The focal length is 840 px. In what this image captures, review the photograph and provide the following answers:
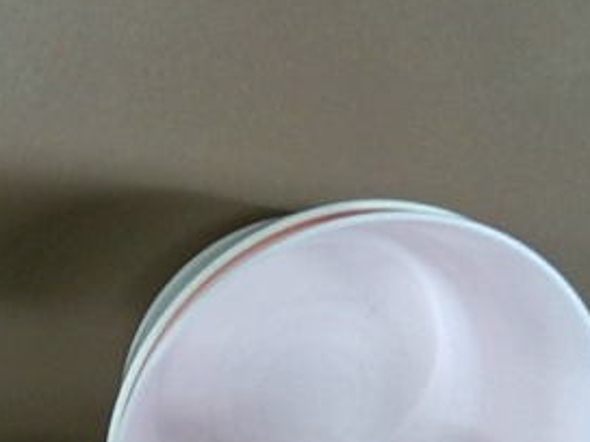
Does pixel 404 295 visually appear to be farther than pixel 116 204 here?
Yes

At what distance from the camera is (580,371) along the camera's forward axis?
8.70 inches

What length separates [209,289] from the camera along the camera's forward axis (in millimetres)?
174

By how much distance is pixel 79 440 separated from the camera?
0.726 feet

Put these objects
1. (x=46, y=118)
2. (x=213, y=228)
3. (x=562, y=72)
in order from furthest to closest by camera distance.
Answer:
(x=562, y=72)
(x=213, y=228)
(x=46, y=118)

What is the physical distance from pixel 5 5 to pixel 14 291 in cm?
7.2

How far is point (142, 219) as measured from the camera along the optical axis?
21.7cm

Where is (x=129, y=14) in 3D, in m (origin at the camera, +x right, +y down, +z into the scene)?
(-0.042, -0.052, 0.207)

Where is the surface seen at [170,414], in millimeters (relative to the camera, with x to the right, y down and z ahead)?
(-33, 52, 222)

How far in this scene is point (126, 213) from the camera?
0.21 metres

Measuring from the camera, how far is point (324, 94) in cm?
23.0

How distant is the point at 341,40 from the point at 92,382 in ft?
0.37

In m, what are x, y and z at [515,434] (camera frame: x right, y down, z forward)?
(0.058, 0.057, 0.236)

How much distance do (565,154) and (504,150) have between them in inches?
0.82

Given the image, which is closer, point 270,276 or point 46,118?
point 46,118

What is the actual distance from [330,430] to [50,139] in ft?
0.37

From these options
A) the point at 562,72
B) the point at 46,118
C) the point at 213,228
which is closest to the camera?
the point at 46,118

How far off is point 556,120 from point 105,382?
15.1 centimetres

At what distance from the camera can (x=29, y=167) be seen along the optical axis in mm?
204

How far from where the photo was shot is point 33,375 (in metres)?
0.21

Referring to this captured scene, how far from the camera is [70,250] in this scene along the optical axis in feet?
0.69
